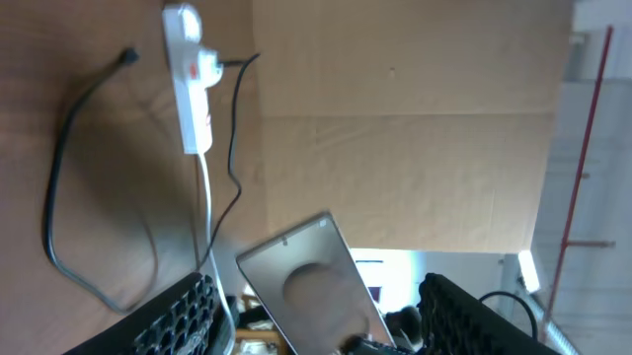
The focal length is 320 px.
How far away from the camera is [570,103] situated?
2.684 meters

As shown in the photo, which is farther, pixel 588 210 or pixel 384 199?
pixel 588 210

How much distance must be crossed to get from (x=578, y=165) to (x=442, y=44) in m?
2.817

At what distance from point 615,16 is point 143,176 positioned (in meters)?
3.504

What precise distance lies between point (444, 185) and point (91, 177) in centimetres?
82.6

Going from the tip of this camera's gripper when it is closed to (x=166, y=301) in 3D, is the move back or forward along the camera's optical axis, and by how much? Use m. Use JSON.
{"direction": "back", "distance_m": 0.021}

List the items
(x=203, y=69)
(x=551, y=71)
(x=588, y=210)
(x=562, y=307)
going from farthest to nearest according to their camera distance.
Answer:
(x=562, y=307), (x=588, y=210), (x=551, y=71), (x=203, y=69)

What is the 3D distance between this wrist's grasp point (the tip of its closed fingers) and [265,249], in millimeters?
136

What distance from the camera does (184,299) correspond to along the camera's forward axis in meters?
0.080

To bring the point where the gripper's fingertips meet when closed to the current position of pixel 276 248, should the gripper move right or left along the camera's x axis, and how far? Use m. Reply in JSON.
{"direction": "left", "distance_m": 0.029}

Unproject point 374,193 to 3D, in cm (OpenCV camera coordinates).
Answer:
(16.3, 4.5, 93.7)

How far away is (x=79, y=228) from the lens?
0.300m

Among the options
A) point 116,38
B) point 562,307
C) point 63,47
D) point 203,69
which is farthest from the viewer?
point 562,307

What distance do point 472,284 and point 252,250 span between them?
3.908 m

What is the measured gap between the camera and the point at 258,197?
2.954 feet

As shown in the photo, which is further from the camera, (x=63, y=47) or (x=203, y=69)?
(x=203, y=69)

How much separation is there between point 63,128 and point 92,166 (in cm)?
4.7

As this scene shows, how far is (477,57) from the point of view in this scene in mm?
793

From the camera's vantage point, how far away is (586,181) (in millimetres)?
2803

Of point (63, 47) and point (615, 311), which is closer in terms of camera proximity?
point (63, 47)

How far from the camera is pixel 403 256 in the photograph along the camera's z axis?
352.5cm

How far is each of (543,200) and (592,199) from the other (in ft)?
1.211

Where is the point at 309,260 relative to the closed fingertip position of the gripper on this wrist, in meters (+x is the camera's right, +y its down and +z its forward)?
(-0.006, 0.027, 0.140)

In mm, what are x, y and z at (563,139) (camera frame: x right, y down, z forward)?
(2133, -339, 2769)

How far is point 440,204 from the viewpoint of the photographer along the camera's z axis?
91.9 cm

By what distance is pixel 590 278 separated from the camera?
2962 mm

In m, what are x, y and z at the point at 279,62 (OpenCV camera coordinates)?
(-0.104, -0.311, 0.860)
